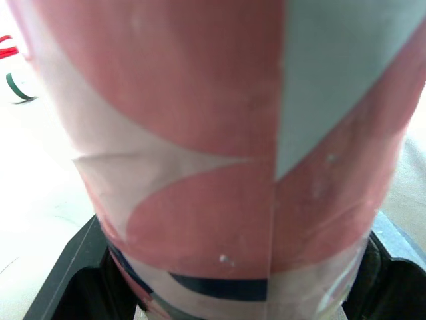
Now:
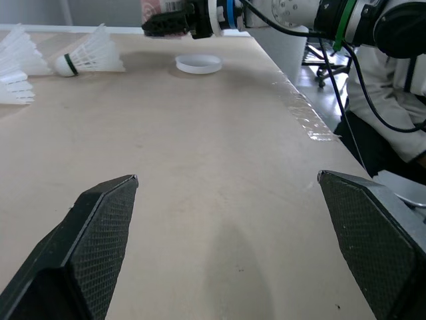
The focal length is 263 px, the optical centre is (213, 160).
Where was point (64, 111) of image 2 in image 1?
hidden
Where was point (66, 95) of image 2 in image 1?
hidden
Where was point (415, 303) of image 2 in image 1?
on the gripper
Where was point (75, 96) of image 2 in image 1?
hidden
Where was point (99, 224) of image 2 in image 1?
on the gripper
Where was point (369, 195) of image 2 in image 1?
on the gripper
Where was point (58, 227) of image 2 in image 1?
on the gripper
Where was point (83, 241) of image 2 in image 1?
on the gripper
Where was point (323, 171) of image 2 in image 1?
on the gripper
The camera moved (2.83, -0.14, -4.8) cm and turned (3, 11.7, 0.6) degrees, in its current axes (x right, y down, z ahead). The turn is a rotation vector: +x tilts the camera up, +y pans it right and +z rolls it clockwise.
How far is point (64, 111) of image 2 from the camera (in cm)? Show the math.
Same point in image 1: hidden, so can't triangulate
Depth ≈ 24.7 cm
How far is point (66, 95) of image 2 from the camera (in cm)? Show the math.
Same point in image 1: hidden, so can't triangulate
Depth ≈ 27.7 cm
